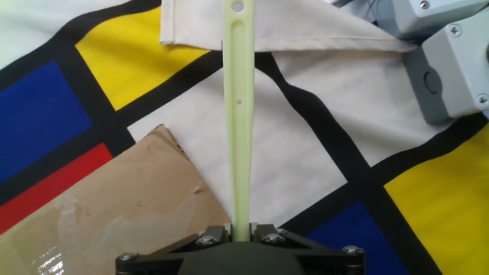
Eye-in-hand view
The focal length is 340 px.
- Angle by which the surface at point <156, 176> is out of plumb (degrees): 87 degrees
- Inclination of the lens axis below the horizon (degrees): 86 degrees
